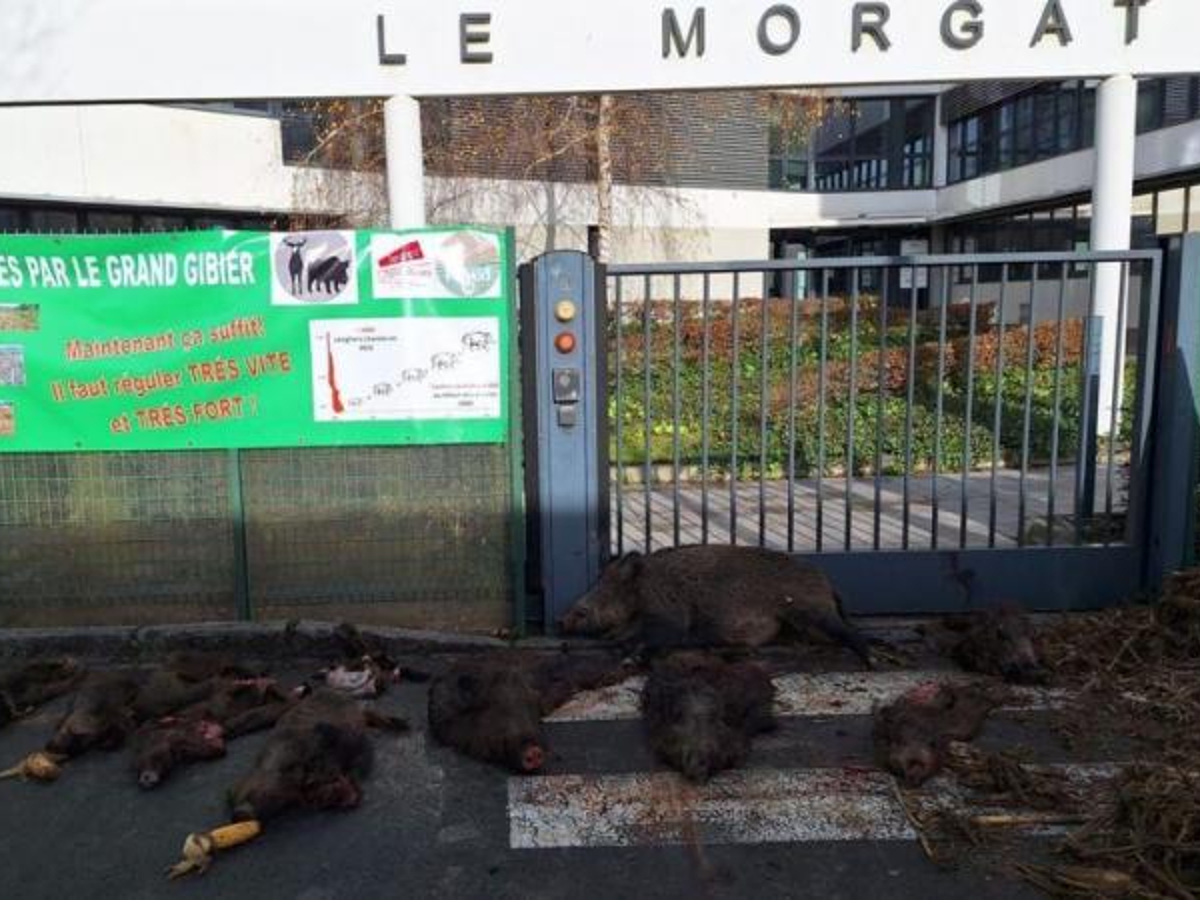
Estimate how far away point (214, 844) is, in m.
3.49
